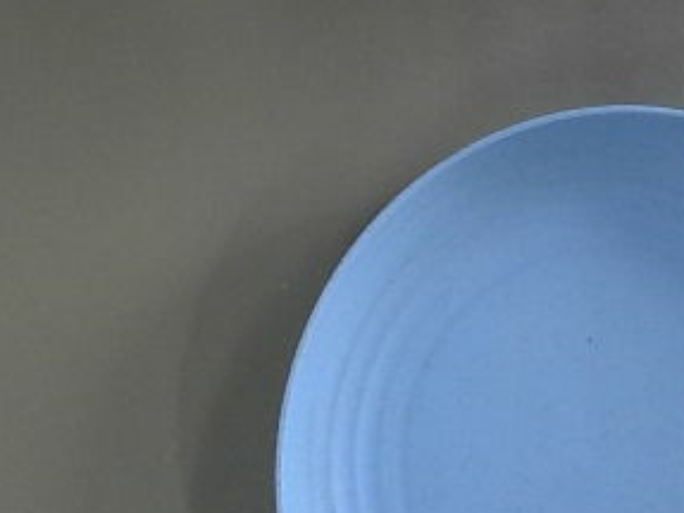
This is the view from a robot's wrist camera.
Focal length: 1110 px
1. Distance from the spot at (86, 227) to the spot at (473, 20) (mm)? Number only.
145
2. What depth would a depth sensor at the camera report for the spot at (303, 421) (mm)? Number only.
345
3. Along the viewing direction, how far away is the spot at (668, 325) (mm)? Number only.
386
